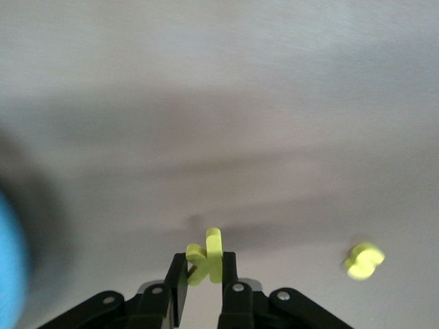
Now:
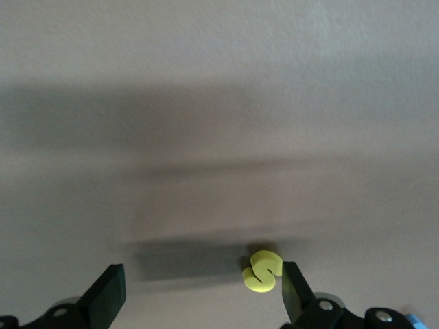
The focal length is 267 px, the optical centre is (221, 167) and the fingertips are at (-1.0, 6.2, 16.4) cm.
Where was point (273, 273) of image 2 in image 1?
[372, 261]
